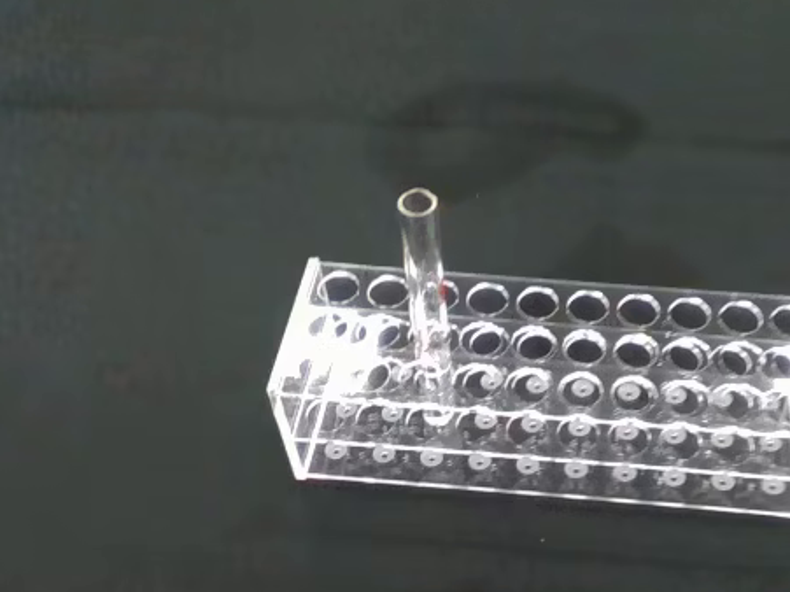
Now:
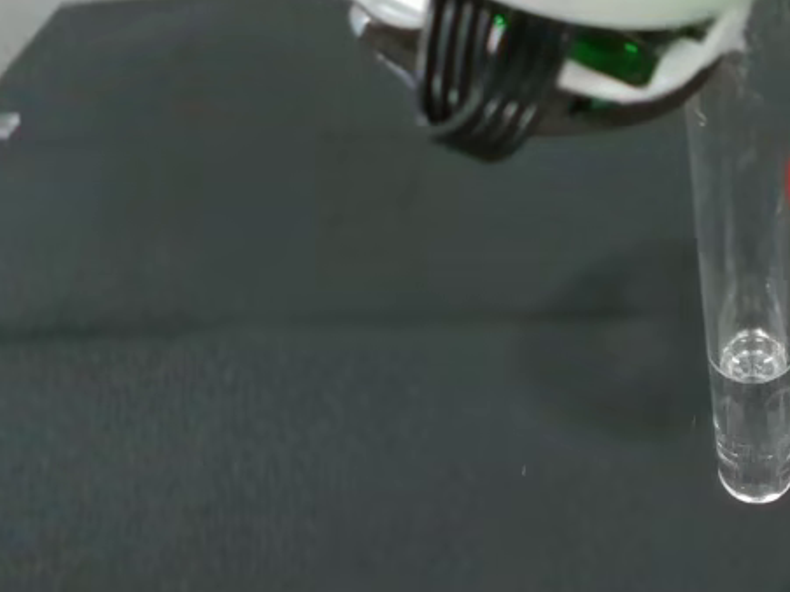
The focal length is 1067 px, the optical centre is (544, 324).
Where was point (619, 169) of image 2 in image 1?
[447, 22]
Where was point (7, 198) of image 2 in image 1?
out of view
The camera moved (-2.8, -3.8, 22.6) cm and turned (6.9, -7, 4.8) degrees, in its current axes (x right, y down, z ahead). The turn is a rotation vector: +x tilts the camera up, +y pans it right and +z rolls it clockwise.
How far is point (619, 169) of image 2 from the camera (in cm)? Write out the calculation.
In image 1: (447, 22)
Lens distortion: small
Without the rotation = (447, 22) rotated by (-6.9, 7, -4.8) degrees = (560, 161)
Shift in x = 560 - 619 = -59 px
Pixels from centre = 560 - 544 = 16 px
Depth = (focal length × move right - pixels from centre × move ahead) / shift = (1067 × (-2.8) - 16 × 22.6) / (-59) = (-2987.6 - 361.6) / (-59) = -3349.2 / (-59) = 56.8 cm
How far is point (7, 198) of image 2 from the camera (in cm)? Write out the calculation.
In image 1: out of view, so can't triangulate
Depth by eye ≈ 61.5 cm
